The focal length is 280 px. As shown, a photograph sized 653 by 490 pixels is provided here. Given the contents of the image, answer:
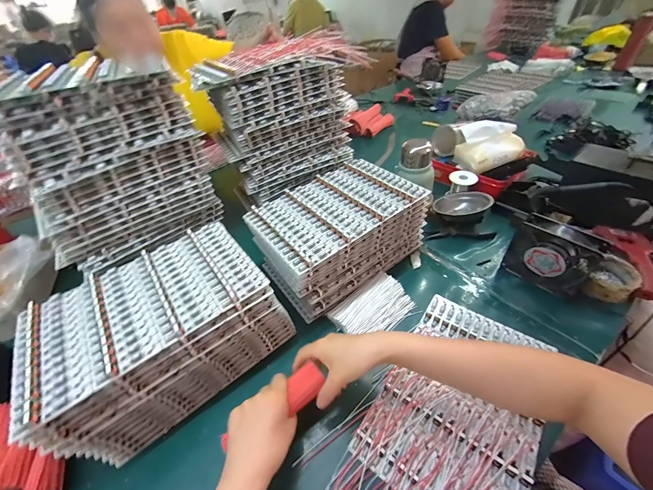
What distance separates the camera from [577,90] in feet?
4.321

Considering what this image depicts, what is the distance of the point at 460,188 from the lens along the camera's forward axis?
69.8cm

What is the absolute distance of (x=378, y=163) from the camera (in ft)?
3.439

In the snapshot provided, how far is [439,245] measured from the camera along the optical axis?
623 mm

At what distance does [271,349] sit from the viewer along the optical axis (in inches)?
18.85

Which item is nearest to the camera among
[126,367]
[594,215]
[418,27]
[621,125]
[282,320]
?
[126,367]

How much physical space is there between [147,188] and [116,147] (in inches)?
3.30

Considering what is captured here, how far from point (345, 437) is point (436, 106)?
4.029 feet

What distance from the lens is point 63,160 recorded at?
18.34 inches

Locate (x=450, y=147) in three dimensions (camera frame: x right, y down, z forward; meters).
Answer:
(0.348, -0.274, 0.778)

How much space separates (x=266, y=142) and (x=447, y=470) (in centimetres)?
66.9

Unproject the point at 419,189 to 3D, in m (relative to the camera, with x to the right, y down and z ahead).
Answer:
(0.175, -0.104, 0.522)

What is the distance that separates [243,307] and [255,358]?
0.438 feet

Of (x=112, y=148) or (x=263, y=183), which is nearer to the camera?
(x=112, y=148)

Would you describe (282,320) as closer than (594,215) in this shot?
Yes

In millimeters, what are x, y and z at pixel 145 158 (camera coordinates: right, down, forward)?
(-346, -166, 530)

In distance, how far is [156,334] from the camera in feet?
1.152

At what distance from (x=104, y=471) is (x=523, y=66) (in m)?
2.115

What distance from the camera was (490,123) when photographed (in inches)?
27.85

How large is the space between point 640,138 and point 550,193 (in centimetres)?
53.7

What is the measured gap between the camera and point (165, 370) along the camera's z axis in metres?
0.354

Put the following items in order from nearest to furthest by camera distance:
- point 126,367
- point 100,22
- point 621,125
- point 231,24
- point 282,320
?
1. point 126,367
2. point 282,320
3. point 100,22
4. point 621,125
5. point 231,24

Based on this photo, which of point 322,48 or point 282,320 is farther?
point 322,48
